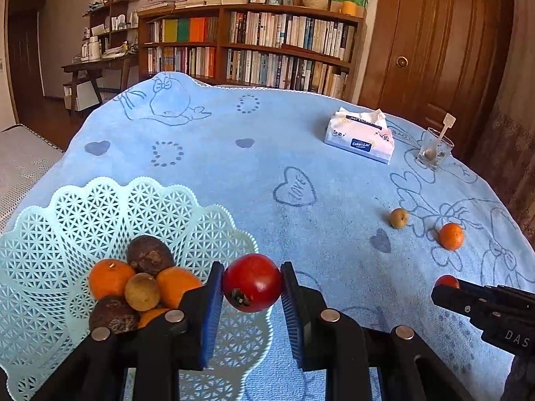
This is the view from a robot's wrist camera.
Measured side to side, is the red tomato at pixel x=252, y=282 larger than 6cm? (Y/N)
N.

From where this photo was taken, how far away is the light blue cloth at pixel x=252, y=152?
36.8cm.

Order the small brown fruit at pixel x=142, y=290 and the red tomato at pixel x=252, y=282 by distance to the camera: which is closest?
The red tomato.

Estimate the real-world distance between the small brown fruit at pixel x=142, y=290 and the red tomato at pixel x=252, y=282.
8.5cm.

